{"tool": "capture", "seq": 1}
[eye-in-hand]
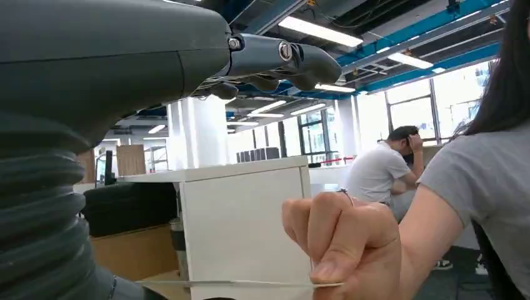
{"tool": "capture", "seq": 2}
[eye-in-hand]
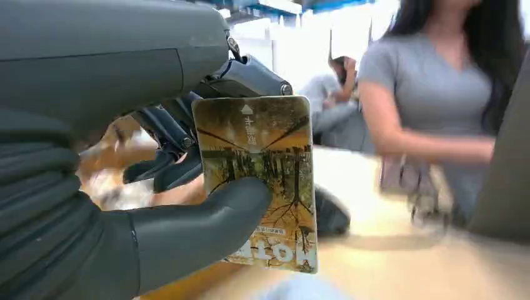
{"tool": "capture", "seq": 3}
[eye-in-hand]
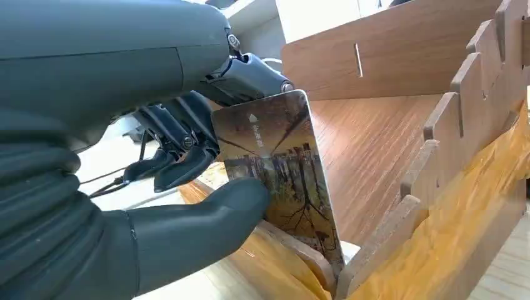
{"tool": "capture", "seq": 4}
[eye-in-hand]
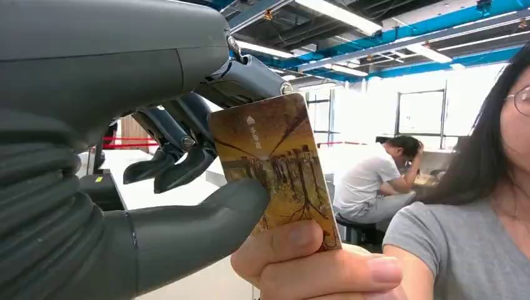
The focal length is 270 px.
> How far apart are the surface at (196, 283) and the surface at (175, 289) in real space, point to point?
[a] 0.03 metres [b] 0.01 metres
a
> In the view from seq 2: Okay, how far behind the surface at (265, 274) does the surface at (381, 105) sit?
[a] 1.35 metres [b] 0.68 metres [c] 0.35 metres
c
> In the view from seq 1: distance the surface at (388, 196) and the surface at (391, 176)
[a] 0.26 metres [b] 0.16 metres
b
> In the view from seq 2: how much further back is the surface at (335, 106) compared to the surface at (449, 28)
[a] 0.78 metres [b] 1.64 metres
b
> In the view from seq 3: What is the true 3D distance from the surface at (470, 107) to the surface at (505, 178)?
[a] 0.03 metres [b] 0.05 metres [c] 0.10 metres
b
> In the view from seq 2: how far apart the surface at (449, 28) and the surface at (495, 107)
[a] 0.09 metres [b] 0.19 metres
b
